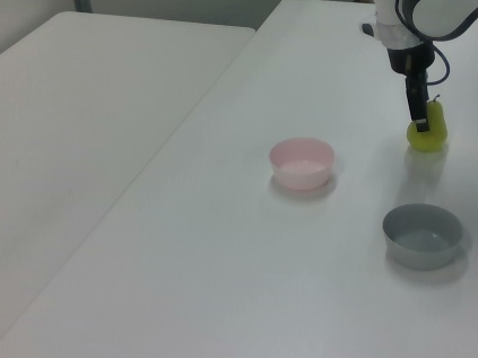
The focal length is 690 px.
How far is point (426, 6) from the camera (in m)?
0.96
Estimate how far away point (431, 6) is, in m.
0.95
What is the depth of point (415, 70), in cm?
115.0
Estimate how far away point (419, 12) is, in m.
0.97
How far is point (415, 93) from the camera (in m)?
1.15
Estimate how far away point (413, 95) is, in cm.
114.8
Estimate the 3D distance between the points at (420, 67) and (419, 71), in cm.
0.8
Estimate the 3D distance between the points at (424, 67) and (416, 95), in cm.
4.9
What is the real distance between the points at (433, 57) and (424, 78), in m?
0.04
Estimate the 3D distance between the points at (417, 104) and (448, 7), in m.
0.23
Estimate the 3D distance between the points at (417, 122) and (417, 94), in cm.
6.8
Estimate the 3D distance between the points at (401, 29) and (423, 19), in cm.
12.7
